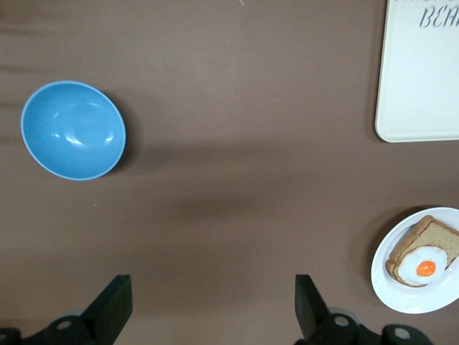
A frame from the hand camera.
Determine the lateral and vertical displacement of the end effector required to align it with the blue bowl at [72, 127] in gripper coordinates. left 22.6 cm, up 11.2 cm
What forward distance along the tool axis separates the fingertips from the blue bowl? about 25.6 cm
